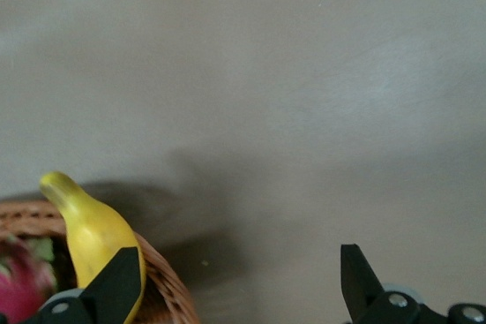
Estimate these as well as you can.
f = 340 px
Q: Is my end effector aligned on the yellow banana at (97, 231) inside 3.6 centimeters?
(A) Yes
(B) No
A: B
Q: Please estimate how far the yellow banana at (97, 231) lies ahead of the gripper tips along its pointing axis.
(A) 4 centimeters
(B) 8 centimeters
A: A
